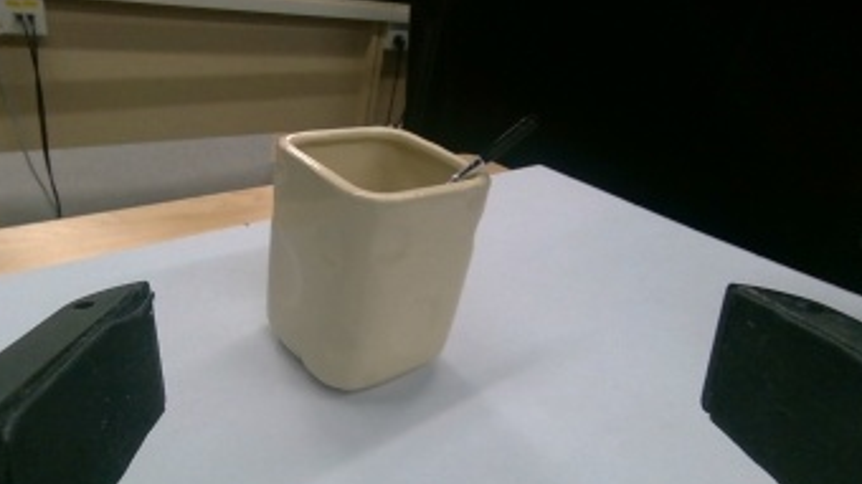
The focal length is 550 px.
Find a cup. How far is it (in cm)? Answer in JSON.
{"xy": [371, 252], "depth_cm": 22.5}
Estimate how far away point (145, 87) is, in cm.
144.7
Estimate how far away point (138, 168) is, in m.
2.171
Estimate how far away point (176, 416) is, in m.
0.247
